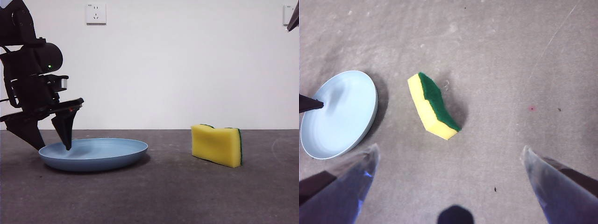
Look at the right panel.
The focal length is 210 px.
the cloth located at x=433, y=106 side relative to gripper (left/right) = left
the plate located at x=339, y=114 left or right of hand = left
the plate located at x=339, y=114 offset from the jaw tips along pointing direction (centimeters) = 31.3
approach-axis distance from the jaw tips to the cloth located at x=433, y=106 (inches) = 7.1
